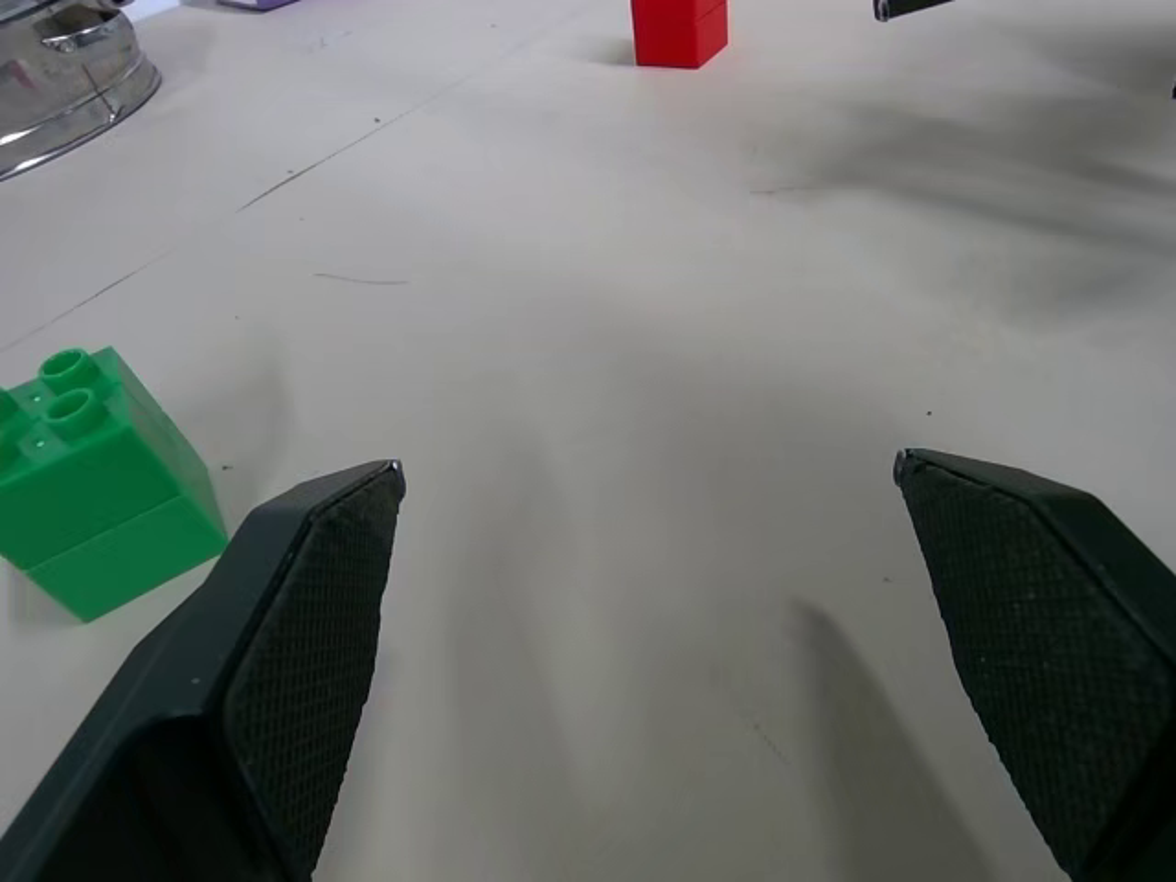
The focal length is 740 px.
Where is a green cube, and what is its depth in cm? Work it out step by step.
Location: (107, 504)
Opposite edges: (35, 380), (144, 590)
Size in pixels = sqrt((144 - 35)^2 + (590 - 380)^2) = 237 px
Physical size: about 4.8 cm
Depth = focal length * physical size / size in pixels = 740 * 4.8 / 237 = 15.0 cm
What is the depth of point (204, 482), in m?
0.17
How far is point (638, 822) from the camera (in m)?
0.11
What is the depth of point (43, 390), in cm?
14.4
